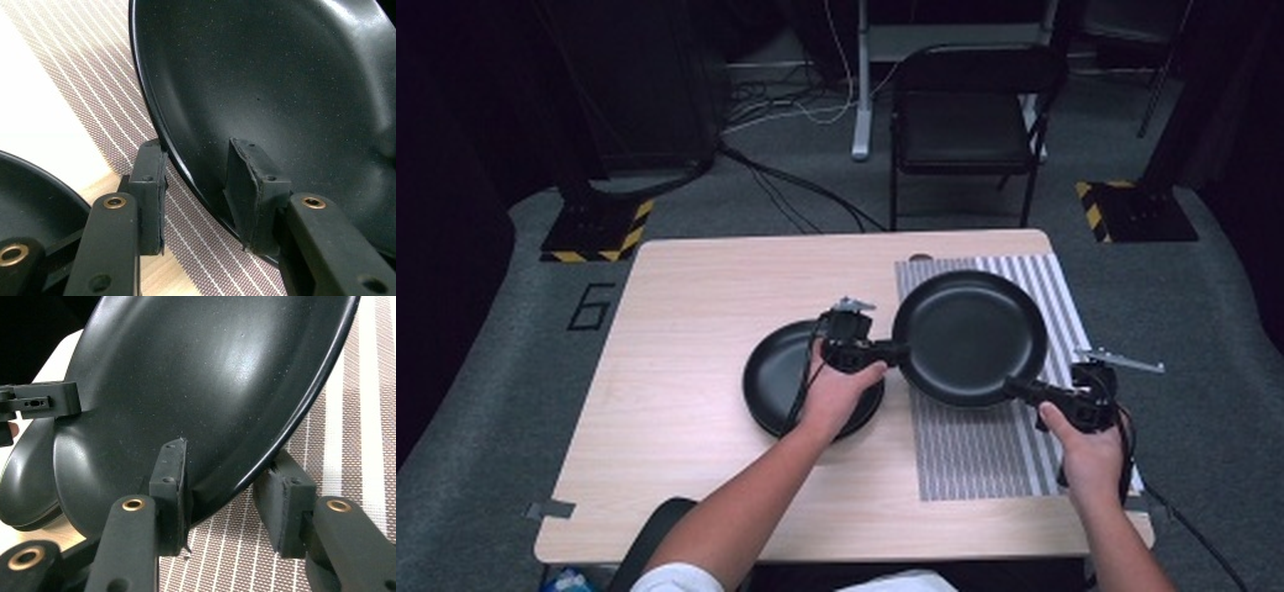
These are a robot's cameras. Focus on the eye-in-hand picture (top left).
### What depth would a depth sensor at the camera report for the pan located at (294, 93)?
approx. 180 mm

### Does the gap between the lens and point (206, 271) exceed 100 mm?
yes

### What's farther from the viewpoint: point (152, 168) or point (209, 58)?
point (209, 58)

### Need depth of point (302, 237) from the camera.
approx. 63 mm

### How far off is point (154, 134) from whoever took this picture?
approx. 227 mm

### checking depth order, point (275, 69) or point (21, 35) nearer the camera?
point (275, 69)

